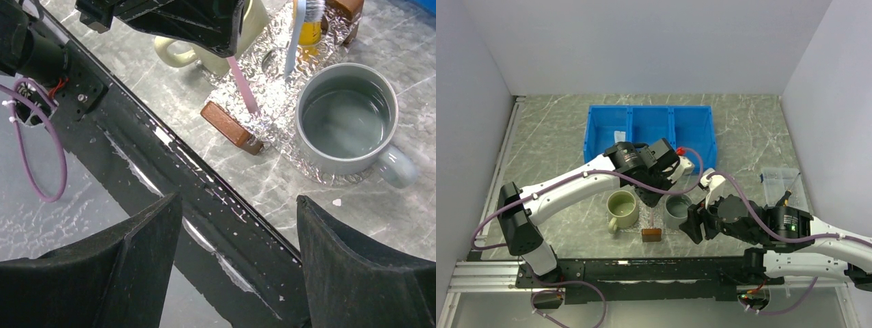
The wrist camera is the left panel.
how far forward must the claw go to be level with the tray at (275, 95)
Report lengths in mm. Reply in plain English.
168 millimetres ahead.
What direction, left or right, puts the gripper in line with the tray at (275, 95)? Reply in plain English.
I'm going with right.
